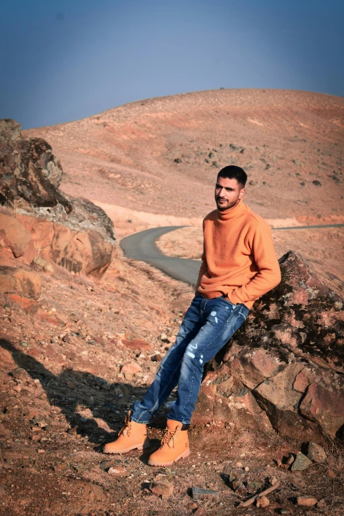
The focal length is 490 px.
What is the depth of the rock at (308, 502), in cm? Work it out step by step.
Edge pixels: (296, 500), (317, 502)
Real size ~ 16.0 cm
Size in the image = sqrt((317 - 296)**2 + (502 - 500)**2) = 21 px
Distance = focal length * real size / size in the image = 490 * 16.0 / 21 = 373.3 cm
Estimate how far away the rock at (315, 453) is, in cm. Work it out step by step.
Edge pixels: (316, 443), (316, 462)
Real size ~ 17.0 cm
Size in the image = 462 - 443 = 19 px
Distance = focal length * real size / size in the image = 490 * 17.0 / 19 = 438.4 cm
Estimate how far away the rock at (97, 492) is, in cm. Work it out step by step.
Edge pixels: (92, 483), (102, 500)
Real size ~ 15.4 cm
Size in the image = sqrt((102 - 92)**2 + (500 - 483)**2) = 20 px
Distance = focal length * real size / size in the image = 490 * 15.4 / 20 = 377.3 cm
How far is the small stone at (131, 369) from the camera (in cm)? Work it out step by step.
Edge pixels: (121, 368), (142, 370)
Real size ~ 34.2 cm
Size in the image = sqrt((142 - 121)**2 + (370 - 368)**2) = 21 px
Distance = focal length * real size / size in the image = 490 * 34.2 / 21 = 798.0 cm
